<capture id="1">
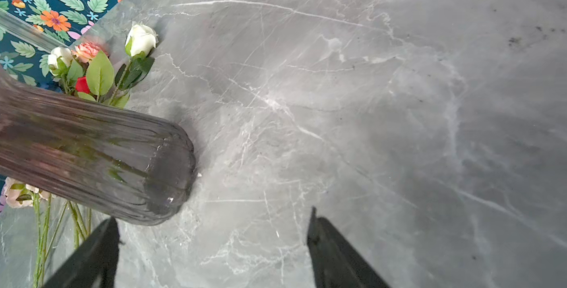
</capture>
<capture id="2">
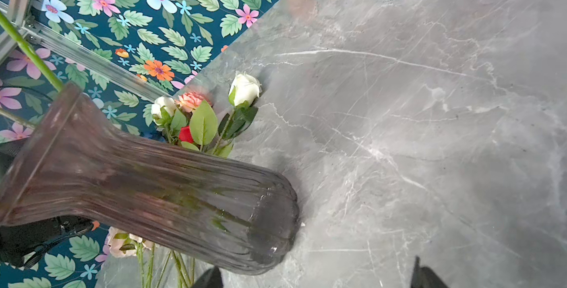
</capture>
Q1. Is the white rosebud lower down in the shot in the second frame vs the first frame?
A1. yes

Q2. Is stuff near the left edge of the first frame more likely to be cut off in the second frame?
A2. no

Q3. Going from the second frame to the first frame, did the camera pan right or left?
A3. right

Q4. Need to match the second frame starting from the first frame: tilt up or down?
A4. up

